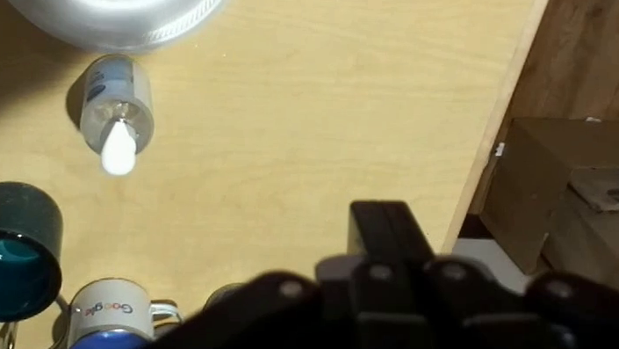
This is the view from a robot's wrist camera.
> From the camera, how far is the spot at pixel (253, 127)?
65.4cm
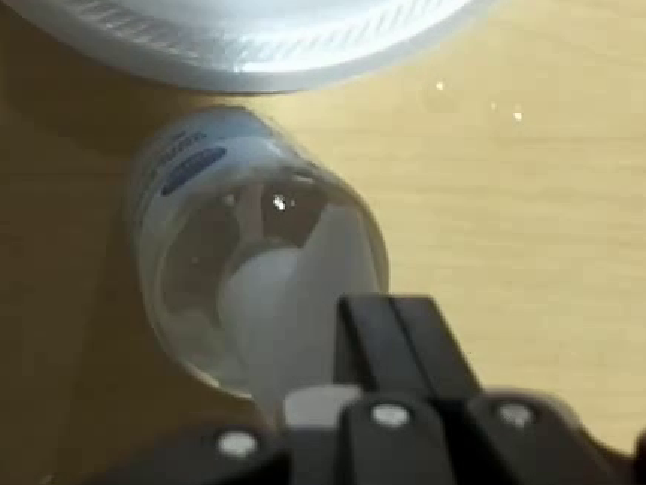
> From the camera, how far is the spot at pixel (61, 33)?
30.7cm
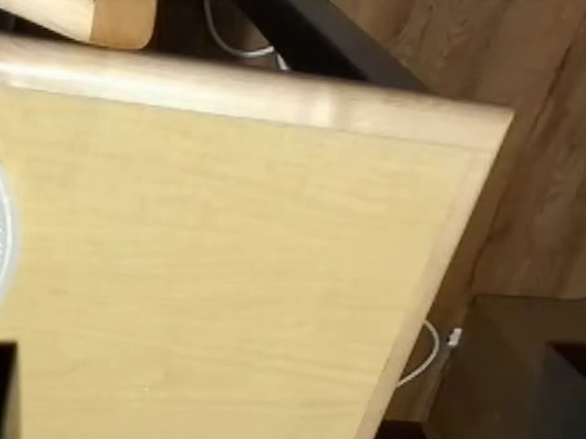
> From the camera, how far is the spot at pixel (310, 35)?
85.1cm
